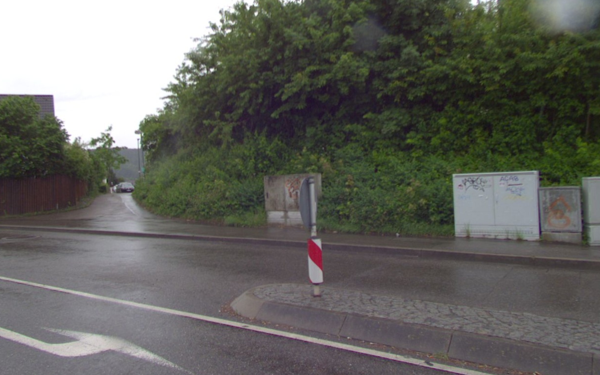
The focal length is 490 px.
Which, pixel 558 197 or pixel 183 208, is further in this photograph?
pixel 183 208

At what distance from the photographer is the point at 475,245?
40.9 feet

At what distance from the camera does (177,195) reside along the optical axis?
18566mm

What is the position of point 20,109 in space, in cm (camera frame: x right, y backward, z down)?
(-1263, -2079, -341)

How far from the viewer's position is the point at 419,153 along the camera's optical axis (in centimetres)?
1541

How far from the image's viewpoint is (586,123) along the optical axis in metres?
15.3

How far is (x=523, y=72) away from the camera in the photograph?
14.7 metres

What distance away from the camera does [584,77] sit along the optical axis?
1424 centimetres

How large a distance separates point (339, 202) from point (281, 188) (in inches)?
81.1

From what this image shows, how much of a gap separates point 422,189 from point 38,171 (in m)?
17.6

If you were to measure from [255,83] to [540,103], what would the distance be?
8804 mm

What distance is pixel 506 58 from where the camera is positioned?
14.8 metres

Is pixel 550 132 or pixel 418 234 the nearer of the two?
pixel 418 234

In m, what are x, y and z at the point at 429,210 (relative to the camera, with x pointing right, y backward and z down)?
(3.32, -13.29, 0.59)

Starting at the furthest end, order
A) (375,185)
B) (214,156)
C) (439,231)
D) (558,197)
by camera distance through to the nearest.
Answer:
1. (214,156)
2. (375,185)
3. (439,231)
4. (558,197)

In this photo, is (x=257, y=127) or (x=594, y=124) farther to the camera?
(x=257, y=127)

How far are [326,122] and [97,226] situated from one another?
29.8 ft

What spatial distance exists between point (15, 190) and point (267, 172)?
12.7 metres

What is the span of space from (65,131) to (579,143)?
20.4m

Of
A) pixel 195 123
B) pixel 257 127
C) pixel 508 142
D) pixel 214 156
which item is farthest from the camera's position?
pixel 195 123

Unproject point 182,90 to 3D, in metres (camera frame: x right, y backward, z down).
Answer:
(-5.38, -21.90, -4.33)

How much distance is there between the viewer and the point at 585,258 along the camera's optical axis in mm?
9397

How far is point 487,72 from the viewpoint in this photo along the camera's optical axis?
1459 centimetres
